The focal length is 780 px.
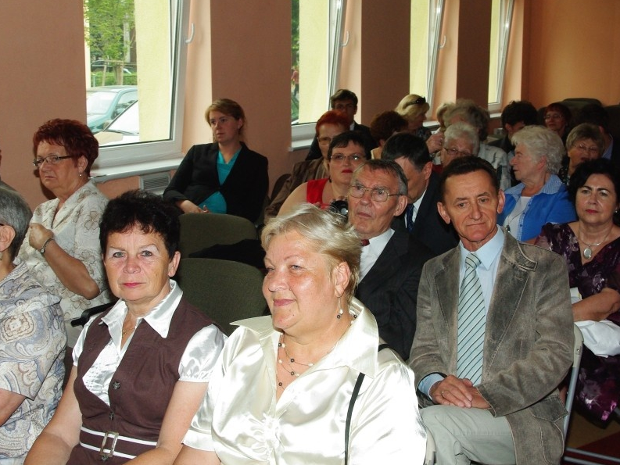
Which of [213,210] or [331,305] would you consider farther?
[213,210]

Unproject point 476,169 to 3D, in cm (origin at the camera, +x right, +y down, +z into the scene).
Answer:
(58, -22, 273)

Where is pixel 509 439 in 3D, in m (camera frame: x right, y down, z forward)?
(0.61, 0.63, 2.37)

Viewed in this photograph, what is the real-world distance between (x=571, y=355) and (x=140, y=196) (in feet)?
4.60

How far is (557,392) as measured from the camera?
2.51 metres

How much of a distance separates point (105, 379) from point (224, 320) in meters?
0.68

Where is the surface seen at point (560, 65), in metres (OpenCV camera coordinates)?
(4.00, -2.67, 12.42)

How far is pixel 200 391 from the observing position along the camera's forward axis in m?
1.99

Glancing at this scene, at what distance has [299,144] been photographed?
6.96m

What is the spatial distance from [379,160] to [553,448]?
1.34 m

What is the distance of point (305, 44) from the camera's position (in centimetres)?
732

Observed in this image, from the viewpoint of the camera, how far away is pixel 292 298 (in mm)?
1840

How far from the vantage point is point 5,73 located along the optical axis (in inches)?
162

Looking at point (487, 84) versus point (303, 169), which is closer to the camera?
point (303, 169)

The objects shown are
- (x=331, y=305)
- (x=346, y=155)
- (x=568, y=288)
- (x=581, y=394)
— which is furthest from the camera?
(x=346, y=155)

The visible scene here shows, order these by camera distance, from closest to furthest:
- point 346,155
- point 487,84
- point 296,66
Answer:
point 346,155 → point 296,66 → point 487,84

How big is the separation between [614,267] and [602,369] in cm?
40

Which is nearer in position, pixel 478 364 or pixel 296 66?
pixel 478 364

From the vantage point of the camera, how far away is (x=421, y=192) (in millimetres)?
3827

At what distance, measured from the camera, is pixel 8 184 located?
165 inches

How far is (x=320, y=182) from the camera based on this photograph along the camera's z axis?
14.1ft

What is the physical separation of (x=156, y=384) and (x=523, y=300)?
3.88ft

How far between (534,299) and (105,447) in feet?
4.48
